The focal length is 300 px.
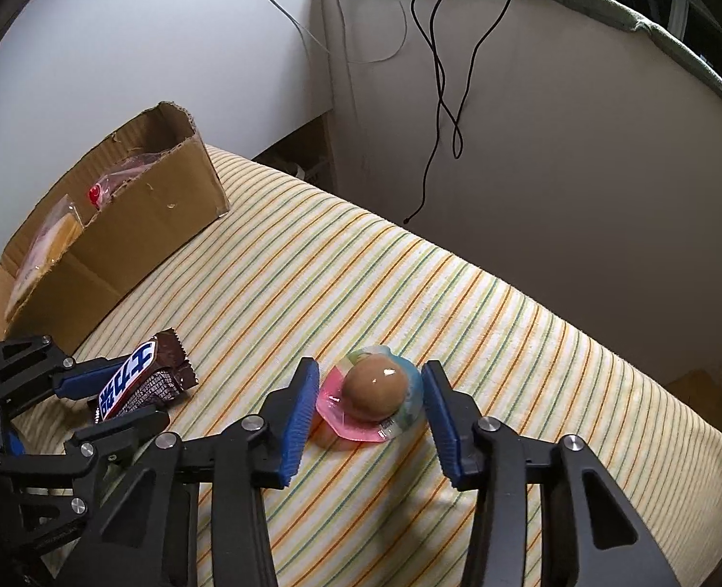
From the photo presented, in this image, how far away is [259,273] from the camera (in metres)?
0.154

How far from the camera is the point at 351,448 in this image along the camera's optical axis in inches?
4.30

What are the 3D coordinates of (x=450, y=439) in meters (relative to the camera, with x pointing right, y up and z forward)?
(0.025, -0.040, 0.072)

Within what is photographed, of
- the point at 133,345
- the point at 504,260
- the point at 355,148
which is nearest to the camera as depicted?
the point at 133,345

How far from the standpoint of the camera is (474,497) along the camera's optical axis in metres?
0.094

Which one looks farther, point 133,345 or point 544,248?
point 544,248

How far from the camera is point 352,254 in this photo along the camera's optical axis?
0.156 metres

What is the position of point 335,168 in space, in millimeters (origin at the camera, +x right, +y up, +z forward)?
(-60, 289, 644)

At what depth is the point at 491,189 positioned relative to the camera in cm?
42.3

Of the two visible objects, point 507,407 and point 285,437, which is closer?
point 285,437

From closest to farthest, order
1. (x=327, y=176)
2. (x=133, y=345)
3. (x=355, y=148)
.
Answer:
(x=133, y=345) → (x=355, y=148) → (x=327, y=176)

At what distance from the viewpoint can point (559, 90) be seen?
236 mm

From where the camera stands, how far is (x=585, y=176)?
0.962ft

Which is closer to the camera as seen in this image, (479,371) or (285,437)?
(285,437)

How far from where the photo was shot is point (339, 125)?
531 millimetres

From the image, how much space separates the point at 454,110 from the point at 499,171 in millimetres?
116

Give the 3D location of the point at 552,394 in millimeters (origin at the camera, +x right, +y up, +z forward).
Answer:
(89, -47, 111)

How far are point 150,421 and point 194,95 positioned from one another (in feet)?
1.303

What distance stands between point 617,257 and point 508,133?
0.842ft

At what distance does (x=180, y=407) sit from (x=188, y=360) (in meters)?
0.024

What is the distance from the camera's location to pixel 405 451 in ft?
0.351

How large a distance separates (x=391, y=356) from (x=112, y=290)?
0.575 ft
